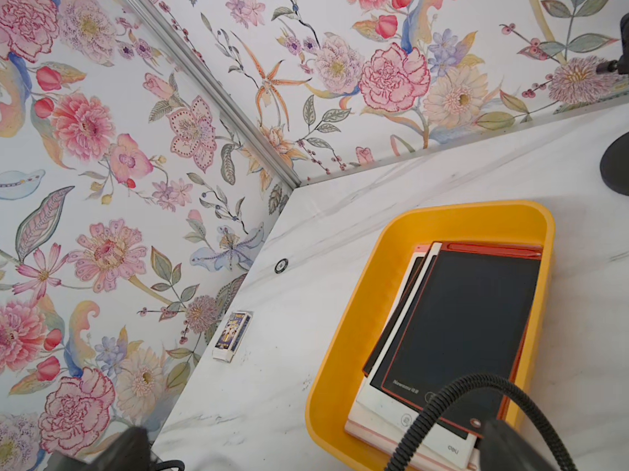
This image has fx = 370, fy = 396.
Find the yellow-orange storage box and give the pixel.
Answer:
(x=342, y=339)
